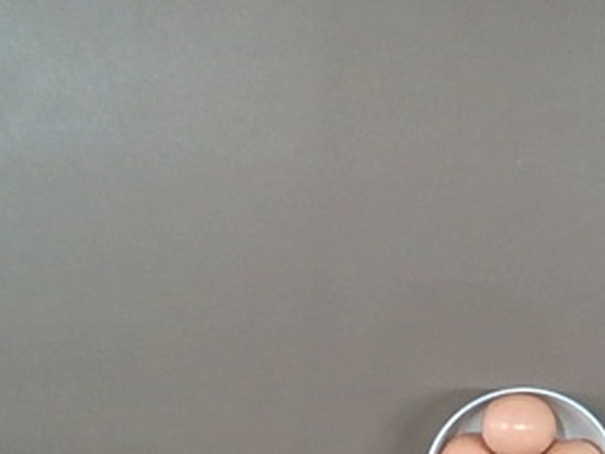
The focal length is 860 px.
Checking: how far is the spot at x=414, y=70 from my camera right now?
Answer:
approximately 21.2 in
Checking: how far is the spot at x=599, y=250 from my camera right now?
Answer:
approximately 20.8 in
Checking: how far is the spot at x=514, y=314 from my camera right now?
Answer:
approximately 21.1 in
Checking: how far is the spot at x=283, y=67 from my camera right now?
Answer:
approximately 21.5 in
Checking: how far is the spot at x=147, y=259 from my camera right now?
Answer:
approximately 22.1 in
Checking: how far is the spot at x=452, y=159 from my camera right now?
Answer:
approximately 21.1 in
